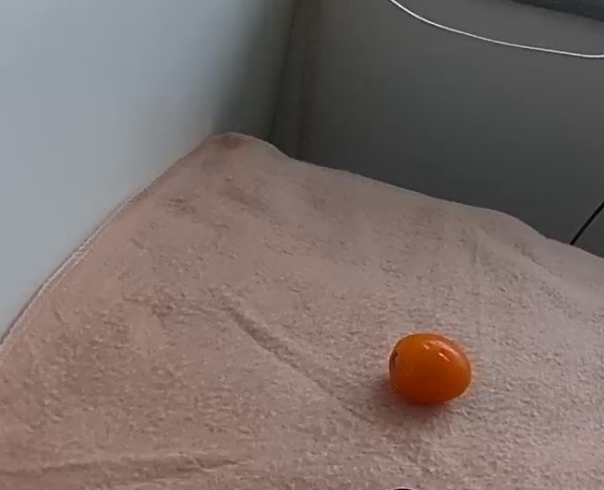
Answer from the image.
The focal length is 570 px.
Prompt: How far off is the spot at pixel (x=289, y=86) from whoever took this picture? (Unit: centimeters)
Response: 45.8 cm or so.

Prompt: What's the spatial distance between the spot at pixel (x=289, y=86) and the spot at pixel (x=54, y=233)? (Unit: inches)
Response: My estimate is 11.8 in.

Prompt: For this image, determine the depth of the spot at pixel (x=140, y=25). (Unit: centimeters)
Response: 20.9 cm, roughly.

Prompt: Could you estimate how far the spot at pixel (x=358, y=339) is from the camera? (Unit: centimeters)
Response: About 21.0 cm.

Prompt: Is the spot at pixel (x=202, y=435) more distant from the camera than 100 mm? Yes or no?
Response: yes

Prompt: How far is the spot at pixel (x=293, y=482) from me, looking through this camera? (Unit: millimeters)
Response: It's roughly 154 mm from the lens.

